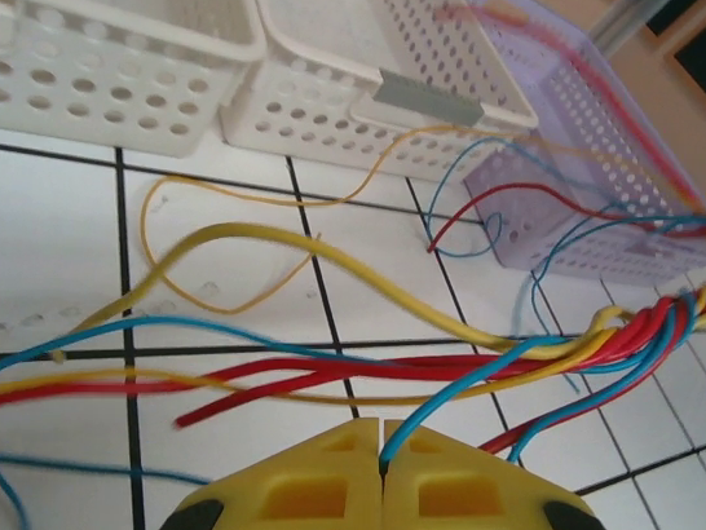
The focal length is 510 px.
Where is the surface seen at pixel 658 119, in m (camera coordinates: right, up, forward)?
(0.468, 0.222, 0.757)

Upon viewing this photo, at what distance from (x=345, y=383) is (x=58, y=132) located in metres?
0.181

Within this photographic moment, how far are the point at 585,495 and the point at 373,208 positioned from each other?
218 millimetres

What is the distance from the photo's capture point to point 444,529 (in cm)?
5.9

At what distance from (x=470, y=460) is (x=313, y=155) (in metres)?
0.275

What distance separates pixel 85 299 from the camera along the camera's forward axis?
21.2cm

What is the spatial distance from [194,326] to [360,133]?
0.157m

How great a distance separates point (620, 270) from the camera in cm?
43.7

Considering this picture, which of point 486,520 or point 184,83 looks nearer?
point 486,520

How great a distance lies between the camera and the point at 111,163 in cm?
25.4

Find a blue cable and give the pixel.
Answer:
[457, 391]

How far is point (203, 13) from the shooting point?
0.286 m

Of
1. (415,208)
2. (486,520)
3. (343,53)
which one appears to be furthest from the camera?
(343,53)

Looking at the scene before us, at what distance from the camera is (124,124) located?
0.809 ft

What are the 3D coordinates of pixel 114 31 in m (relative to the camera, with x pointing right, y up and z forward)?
(-0.092, 0.090, 0.197)

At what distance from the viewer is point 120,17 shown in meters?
0.191

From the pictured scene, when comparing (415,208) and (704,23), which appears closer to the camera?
(415,208)

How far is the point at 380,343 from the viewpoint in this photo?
280mm
